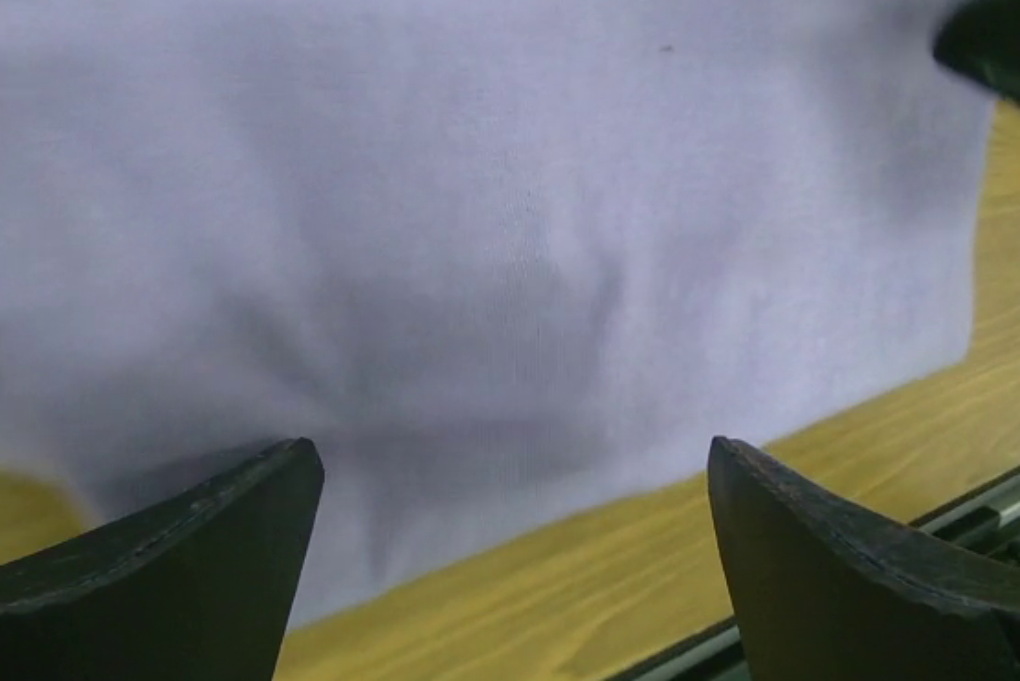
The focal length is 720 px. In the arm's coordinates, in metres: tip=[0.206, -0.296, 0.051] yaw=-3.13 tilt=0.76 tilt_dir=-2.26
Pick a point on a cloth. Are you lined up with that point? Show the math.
Cloth: pixel (505, 213)
Going straight down, the gripper lands at: (435, 397)
Offset right in the picture ≈ 0.021 m
Offset up in the picture ≈ 0.045 m
Picture right, in the arm's axes = (cos(yaw), sin(yaw)) = (cos(-3.13), sin(-3.13)) = (-1.000, -0.012)
Picture up, in the arm's axes = (-sin(yaw), cos(yaw)) = (0.012, -1.000)
Move = offset right · picture right + offset up · picture up = 0.021 · (-1.000, -0.012) + 0.045 · (0.012, -1.000) = (-0.020, -0.045) m
New position = tip + move = (0.206, -0.296) + (-0.020, -0.045) = (0.186, -0.341) m
Length of the move = √((-0.020)² + (-0.045)²) = 0.049 m
Lined up (within 0.02 m)? 0.049 ≥ 0.02, so no
